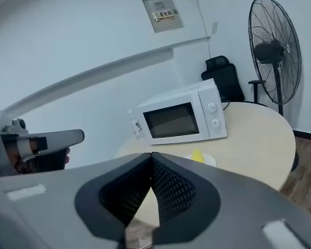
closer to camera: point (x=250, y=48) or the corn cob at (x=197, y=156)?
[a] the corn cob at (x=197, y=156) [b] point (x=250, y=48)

[a] the corn cob at (x=197, y=156)

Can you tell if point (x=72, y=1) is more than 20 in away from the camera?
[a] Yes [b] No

[a] Yes

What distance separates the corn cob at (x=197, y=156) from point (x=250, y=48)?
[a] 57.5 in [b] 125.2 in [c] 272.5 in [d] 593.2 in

[a] 57.5 in

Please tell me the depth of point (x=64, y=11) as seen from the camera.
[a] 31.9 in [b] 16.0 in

[a] 31.9 in

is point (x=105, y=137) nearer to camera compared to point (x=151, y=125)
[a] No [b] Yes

[a] No

